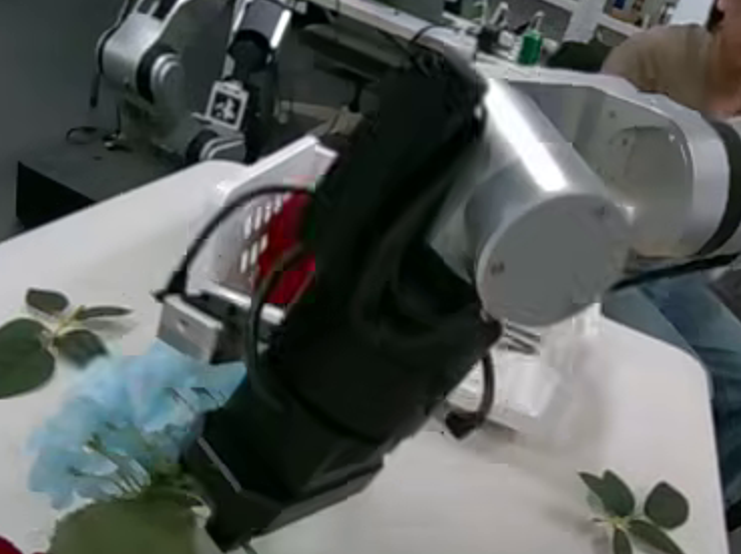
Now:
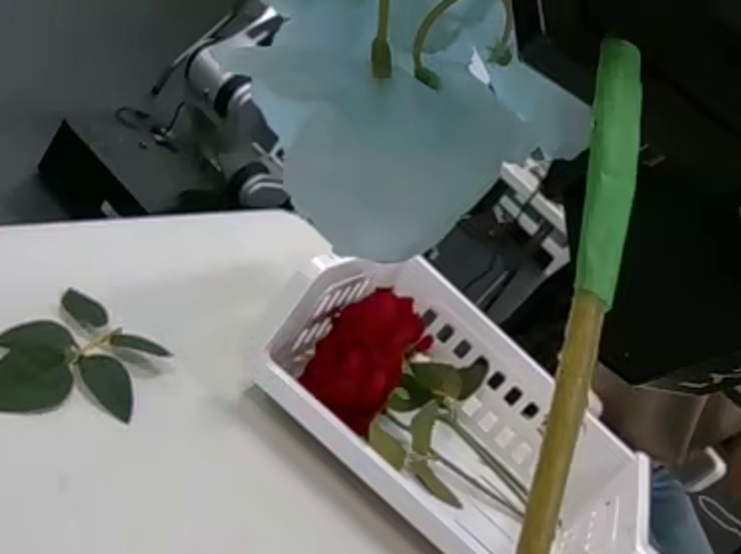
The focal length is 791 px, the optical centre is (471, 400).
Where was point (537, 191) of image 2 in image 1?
[477, 50]
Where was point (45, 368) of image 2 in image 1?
[26, 355]
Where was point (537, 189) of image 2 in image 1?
[476, 48]
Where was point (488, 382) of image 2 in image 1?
hidden
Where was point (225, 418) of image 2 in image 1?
hidden
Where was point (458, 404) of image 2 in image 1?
hidden
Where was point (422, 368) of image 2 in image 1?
hidden
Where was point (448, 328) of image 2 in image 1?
hidden
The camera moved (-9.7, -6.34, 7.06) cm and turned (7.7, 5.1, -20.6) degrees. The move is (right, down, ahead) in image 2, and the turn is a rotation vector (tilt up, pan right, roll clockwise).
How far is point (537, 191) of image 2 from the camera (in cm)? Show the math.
Match in image 1: (477, 50)
Lens distortion: small
With the camera's turn undone = (477, 50) rotated by (-7.7, -5.1, 20.6) degrees = (508, 180)
Shift in x = 508 - 537 = -29 px
Pixels from centre = 508 - 471 = 37 px
Depth = (focal length · move right - pixels from centre · move ahead) / shift = (791 · (-9.7) - 37 · 7.06) / (-29) = (-7672.7 - 261.22) / (-29) = -7933.92 / (-29) = 273.6 cm
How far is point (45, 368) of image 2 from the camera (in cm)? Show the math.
Match in image 1: (26, 355)
Lens distortion: small
With the camera's turn undone = (26, 355) rotated by (-7.7, -5.1, 20.6) degrees = (-36, 286)
Shift in y = 286 - 368 = -82 px
Pixels from centre = 286 - 400 = -114 px
Depth = (focal length · move down - pixels from centre · move ahead) / shift = (791 · (-6.34) - (-114) · 7.06) / (-82) = (-5014.94 - (-804.84)) / (-82) = -4210.1 / (-82) = 51.3 cm
